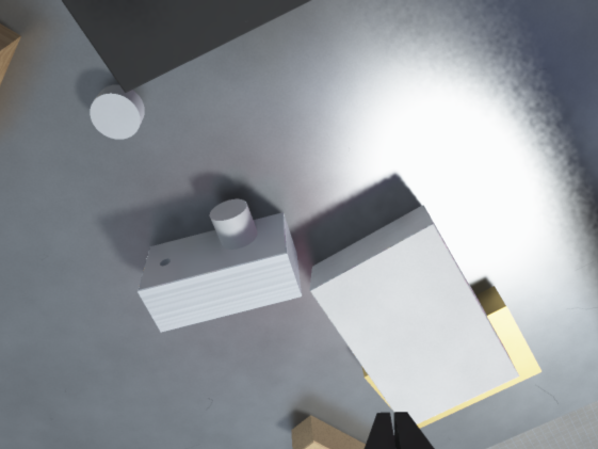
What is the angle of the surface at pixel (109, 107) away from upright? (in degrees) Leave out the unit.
90
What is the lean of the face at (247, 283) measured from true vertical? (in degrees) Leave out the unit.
90
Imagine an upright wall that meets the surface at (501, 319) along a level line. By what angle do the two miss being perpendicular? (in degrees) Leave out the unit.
0
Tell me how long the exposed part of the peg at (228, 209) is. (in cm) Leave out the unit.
1.7
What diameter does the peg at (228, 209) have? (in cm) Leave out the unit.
1.9
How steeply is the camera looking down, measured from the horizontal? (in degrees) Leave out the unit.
58
